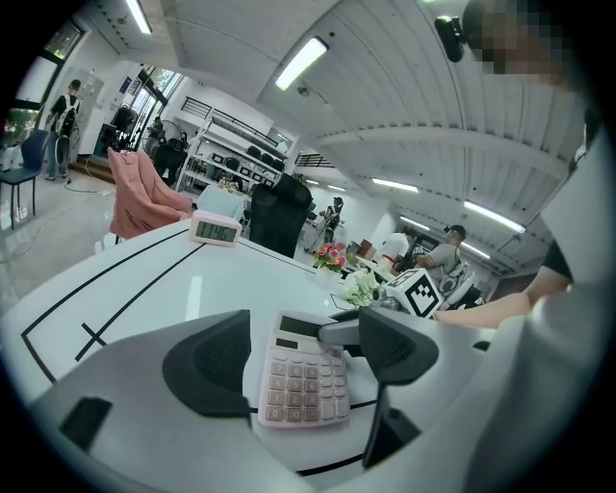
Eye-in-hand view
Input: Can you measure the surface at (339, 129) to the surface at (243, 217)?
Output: 272.2 cm
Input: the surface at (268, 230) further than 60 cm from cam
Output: yes
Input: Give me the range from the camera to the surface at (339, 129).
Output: 261.1 cm
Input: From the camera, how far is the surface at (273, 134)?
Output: 380.2 cm
